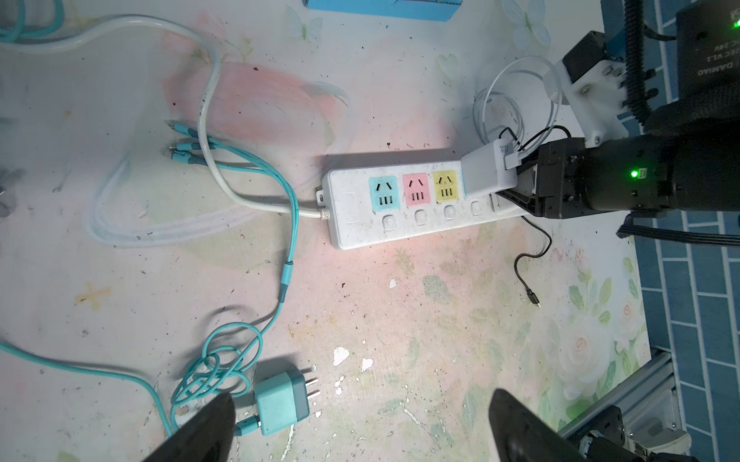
From the viewpoint of this photo, the point at (266, 203) is 26cm away.
When the point at (287, 224) and the point at (231, 423) are compared by distance to the camera, the closer is the point at (231, 423).
From the viewpoint of this photo, the point at (465, 263) is 36cm away.
In camera coordinates, the point at (154, 16) has a depth of 23cm.
Weighing the point at (513, 303) against the point at (162, 431) for camera distance, the nearer is the point at (162, 431).
